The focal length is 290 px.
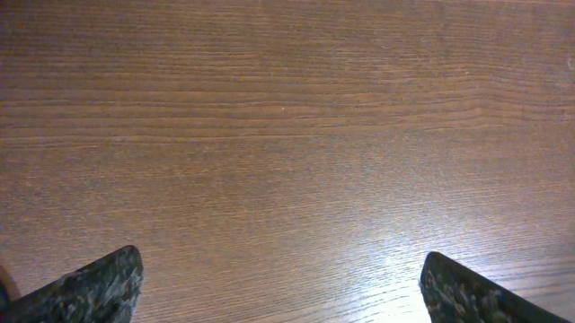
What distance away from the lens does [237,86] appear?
21.0cm

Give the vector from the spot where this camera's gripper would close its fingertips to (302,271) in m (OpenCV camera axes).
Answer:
(0.012, 0.052, 0.133)

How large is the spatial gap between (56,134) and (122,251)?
15.3 centimetres

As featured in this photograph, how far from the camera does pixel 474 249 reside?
0.261m

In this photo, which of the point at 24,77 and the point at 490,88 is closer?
the point at 24,77

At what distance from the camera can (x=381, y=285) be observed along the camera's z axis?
0.799 ft

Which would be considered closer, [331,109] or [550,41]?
[331,109]

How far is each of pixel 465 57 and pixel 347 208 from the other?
165 millimetres

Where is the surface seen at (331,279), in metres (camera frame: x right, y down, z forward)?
(0.035, 0.094, 0.234)

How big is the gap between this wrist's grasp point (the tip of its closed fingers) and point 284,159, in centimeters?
13.0

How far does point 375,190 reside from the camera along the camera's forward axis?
237mm

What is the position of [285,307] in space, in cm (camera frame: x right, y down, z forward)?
(-0.3, 11.4, 22.7)

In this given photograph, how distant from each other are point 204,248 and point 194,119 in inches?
3.68

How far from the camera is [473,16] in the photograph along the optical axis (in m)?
0.247

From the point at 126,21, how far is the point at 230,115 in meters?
0.091

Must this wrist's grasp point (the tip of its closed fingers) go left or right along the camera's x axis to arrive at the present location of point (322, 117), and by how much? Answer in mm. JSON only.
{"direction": "right", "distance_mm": 27}

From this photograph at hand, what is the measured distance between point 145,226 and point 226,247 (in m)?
0.059

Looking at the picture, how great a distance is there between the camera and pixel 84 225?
0.194m

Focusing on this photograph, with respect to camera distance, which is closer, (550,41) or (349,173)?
(349,173)

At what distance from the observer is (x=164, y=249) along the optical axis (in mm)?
206

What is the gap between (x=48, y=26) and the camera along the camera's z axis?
0.603 ft

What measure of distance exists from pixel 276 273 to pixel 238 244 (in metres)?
0.038

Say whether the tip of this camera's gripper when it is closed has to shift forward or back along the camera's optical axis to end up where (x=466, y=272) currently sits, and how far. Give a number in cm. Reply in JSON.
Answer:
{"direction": "back", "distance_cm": 1.8}

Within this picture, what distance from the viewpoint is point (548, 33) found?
264 millimetres

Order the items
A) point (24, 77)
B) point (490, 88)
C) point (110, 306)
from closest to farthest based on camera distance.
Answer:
point (110, 306), point (24, 77), point (490, 88)

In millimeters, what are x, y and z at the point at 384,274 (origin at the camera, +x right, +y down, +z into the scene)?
(80, 94, 243)

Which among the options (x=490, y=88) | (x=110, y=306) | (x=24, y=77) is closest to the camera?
(x=110, y=306)
